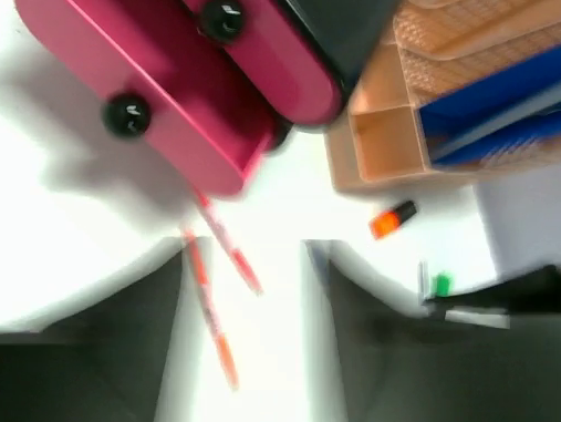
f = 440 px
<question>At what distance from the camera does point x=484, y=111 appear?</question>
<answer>about 49.4 centimetres</answer>
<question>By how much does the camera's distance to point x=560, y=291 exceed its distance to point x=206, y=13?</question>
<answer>about 11.0 centimetres</answer>
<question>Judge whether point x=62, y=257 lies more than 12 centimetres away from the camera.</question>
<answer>yes</answer>
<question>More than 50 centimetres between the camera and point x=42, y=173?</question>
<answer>no</answer>
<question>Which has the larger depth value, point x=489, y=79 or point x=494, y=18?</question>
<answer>point x=494, y=18</answer>
